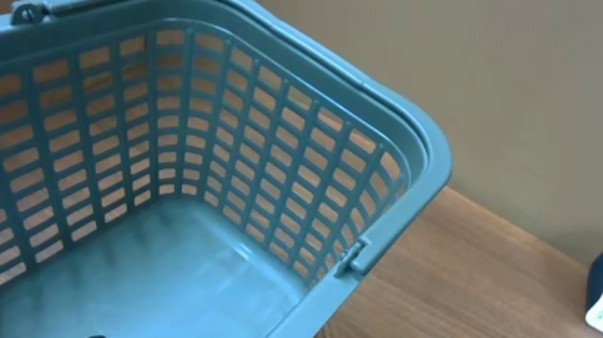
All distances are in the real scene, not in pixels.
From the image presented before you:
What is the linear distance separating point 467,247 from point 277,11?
47.4 cm

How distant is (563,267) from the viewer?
27.20 inches

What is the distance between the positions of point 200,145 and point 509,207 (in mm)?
501

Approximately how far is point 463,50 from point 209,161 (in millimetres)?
383

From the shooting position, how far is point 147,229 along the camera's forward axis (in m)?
0.54

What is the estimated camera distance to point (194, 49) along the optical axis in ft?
1.52

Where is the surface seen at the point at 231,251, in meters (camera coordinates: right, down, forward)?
(-0.077, 0.093, 0.548)

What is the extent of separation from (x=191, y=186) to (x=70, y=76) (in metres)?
0.20

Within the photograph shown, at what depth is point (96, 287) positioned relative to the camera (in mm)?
484

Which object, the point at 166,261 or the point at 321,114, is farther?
the point at 166,261

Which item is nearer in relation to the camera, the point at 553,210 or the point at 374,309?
the point at 374,309

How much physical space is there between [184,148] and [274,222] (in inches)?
4.89

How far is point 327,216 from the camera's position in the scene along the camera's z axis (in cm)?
48.1

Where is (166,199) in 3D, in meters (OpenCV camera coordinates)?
(-0.152, 0.036, 0.565)

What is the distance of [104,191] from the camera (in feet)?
1.62

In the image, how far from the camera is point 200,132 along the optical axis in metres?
0.52

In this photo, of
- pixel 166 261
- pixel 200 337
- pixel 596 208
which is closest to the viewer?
pixel 200 337

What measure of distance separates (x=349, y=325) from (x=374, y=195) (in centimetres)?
20.6

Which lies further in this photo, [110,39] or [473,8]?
[473,8]

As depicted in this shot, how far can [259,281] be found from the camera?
1.738ft

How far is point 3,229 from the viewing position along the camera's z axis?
42.1cm

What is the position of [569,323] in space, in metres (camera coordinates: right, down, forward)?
(0.370, 0.215, 0.612)

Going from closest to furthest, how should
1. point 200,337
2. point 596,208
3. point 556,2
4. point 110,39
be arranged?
point 110,39 < point 200,337 < point 556,2 < point 596,208
